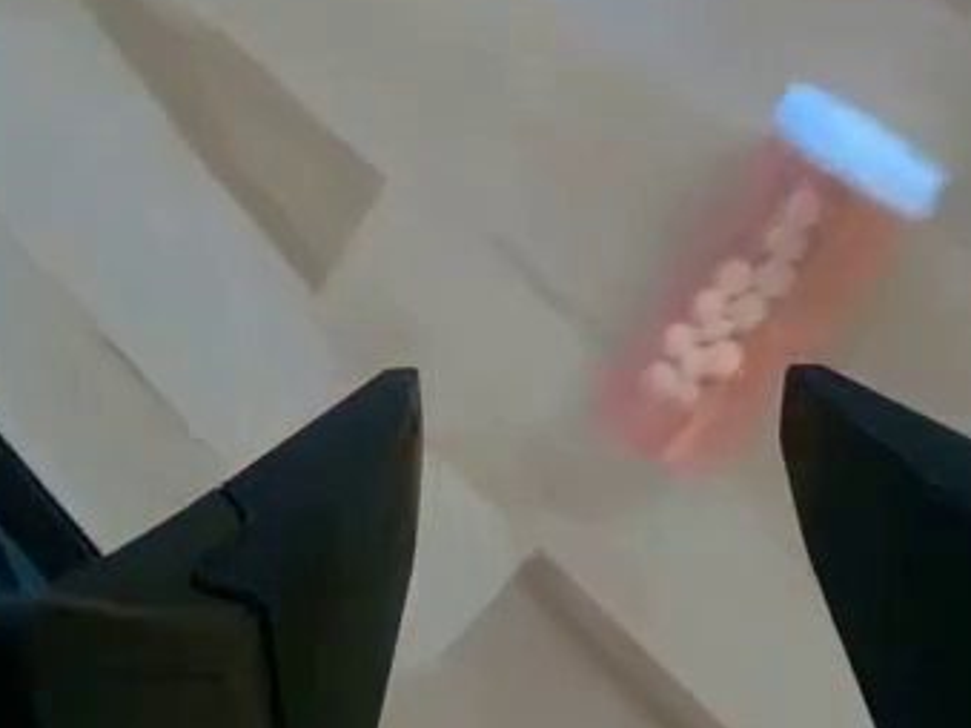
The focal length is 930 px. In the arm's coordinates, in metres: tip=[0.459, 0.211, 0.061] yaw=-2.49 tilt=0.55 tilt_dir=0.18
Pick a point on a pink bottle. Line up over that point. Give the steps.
Pink bottle: at (843, 184)
Going straight down, the gripper lands at: (753, 317)
Gap right in the image ≈ 0.014 m
Gap up in the image ≈ 0.023 m
Image right, in the arm's axes = (cos(yaw), sin(yaw)) = (cos(-2.49), sin(-2.49)) = (-0.795, -0.606)
Image up, in the arm's axes = (-sin(yaw), cos(yaw)) = (0.606, -0.795)
Move = gap right × image right + gap up × image up = 0.014 × (-0.795, -0.606) + 0.023 × (0.606, -0.795) = (0.003, -0.027) m
Target = tip + move = (0.459, 0.211) + (0.003, -0.027) = (0.462, 0.184) m
Length of the move = √(0.003² + (-0.027)²) = 0.027 m
Lined up before the move (within 0.02 m)? 0.027 ≥ 0.02, so no
